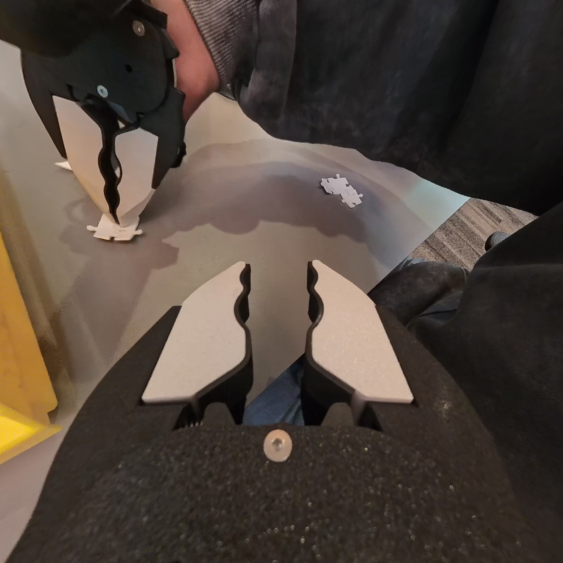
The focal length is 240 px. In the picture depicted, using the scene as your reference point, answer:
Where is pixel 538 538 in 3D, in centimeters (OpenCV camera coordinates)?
(12.8, 12.8, 11.8)

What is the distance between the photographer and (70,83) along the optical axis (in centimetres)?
14.4

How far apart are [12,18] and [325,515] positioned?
0.153 meters

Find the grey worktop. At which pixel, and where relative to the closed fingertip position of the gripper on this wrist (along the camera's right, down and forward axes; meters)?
(273, 243), offset (-0.008, -0.034, 0.128)

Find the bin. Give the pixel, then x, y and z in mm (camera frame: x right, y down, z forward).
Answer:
(18, 335), at (-147, 30, 132)

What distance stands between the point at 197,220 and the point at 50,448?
206 millimetres

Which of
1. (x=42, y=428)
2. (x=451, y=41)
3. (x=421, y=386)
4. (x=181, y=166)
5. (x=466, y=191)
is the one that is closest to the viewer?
(x=421, y=386)

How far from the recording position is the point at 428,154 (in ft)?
0.745

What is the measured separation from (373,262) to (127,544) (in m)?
0.313

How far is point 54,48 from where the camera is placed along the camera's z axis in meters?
0.082

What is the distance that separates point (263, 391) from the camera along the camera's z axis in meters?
0.195

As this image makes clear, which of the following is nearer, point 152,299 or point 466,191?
point 152,299

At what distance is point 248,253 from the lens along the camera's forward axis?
25.4 cm

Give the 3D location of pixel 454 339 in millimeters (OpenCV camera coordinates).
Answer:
(154, 52, 211)

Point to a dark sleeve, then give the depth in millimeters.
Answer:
(366, 75), 191 millimeters

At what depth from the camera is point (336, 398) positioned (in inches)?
2.66

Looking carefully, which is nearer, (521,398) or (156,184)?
(521,398)

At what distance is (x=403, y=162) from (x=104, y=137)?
262mm

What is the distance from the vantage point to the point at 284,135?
0.792 feet

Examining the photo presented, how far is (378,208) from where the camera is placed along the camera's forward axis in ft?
1.218
